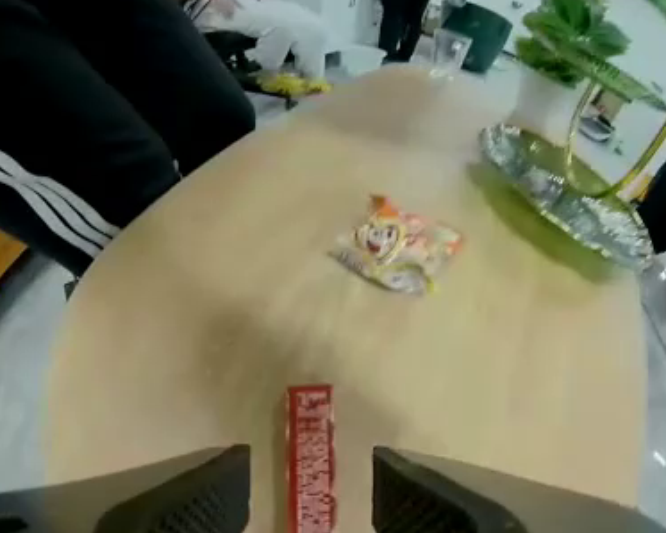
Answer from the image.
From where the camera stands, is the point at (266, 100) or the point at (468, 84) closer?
The point at (468, 84) is nearer the lens.

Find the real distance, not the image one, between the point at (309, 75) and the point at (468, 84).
About 1.13 metres.

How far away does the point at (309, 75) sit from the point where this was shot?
Depth: 1.39 metres.

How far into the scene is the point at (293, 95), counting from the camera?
Roughly 1.29 metres from the viewpoint.

